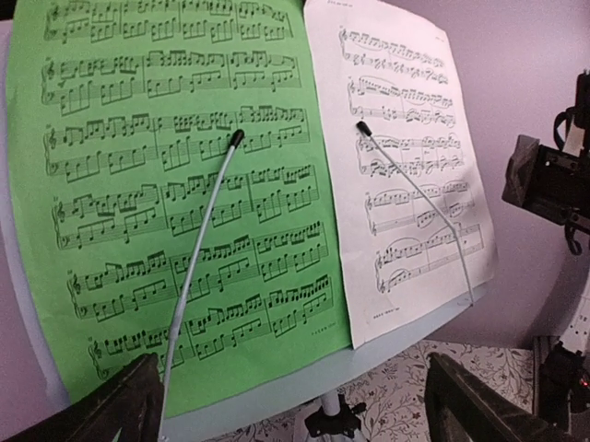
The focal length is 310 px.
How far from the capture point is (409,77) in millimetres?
266

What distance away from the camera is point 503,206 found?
24.36 inches

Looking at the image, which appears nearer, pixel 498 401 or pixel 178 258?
pixel 498 401

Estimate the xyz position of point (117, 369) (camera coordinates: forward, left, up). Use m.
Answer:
(0.149, 0.102, -0.089)

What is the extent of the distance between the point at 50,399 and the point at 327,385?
0.181 m

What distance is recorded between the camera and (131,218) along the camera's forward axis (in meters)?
0.156

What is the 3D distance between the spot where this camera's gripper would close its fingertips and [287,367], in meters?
0.122

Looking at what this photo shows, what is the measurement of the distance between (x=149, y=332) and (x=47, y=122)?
132 millimetres

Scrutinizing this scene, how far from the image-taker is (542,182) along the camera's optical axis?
0.784ft

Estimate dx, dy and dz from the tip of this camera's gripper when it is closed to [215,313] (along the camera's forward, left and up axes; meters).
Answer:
(0.087, 0.047, -0.007)

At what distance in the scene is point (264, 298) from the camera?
196mm

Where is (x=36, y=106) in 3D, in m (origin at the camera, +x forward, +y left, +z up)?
(0.125, 0.140, 0.061)

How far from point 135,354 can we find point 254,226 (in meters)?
0.107

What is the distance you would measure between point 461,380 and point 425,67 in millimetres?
302

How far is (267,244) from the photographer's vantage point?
0.645 ft

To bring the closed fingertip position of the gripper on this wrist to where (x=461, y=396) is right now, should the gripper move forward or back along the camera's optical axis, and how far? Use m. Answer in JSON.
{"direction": "back", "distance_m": 0.026}

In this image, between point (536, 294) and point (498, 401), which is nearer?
point (498, 401)

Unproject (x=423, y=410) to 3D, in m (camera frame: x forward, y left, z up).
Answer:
(0.558, -0.288, -0.424)

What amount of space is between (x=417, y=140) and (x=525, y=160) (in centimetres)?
10.1

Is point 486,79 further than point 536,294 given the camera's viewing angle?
No

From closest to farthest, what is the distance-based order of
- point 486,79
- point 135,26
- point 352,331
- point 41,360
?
point 41,360 → point 135,26 → point 352,331 → point 486,79

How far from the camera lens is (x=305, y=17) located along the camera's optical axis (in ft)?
0.689

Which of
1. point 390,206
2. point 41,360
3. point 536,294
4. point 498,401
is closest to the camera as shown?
point 498,401

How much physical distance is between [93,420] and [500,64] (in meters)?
0.783

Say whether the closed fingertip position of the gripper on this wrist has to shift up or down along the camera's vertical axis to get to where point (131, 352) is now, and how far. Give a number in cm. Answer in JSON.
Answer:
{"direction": "down", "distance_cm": 2.7}

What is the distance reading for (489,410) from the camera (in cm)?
5.6

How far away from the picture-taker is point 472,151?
312mm
